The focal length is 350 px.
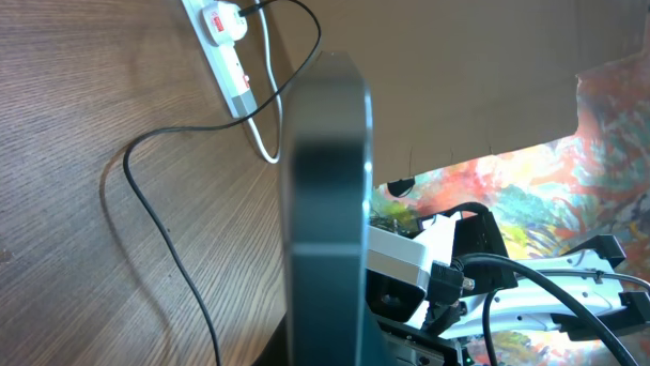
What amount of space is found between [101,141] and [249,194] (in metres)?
0.231

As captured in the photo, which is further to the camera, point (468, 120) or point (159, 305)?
point (468, 120)

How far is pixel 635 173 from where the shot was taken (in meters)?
2.080

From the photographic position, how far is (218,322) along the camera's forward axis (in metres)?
0.360

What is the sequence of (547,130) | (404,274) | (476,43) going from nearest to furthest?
1. (404,274)
2. (476,43)
3. (547,130)

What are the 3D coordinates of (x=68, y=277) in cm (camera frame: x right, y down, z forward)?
(-16.8, 6.2, 22.7)

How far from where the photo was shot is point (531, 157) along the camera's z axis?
82.68 inches

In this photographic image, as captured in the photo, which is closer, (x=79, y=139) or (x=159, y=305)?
(x=79, y=139)

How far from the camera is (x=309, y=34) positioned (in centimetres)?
81.3

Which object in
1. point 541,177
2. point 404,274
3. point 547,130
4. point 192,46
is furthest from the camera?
point 541,177

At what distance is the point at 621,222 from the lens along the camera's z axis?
2.181 meters

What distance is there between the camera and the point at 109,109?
0.294 metres

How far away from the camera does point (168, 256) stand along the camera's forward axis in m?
0.316

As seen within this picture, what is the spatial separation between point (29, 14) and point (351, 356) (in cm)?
32.4

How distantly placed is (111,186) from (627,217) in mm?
2838

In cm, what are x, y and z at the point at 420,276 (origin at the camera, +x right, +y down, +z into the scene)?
(4.1, 4.0, 14.8)

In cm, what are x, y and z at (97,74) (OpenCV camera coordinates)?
(-19.0, -9.1, 29.1)

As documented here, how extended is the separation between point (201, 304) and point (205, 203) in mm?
109

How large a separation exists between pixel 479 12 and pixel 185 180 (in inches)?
28.26

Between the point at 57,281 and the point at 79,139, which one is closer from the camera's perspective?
the point at 57,281

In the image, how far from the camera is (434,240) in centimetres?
16.0

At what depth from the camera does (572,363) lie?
2.938m

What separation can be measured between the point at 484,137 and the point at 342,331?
91.4 centimetres
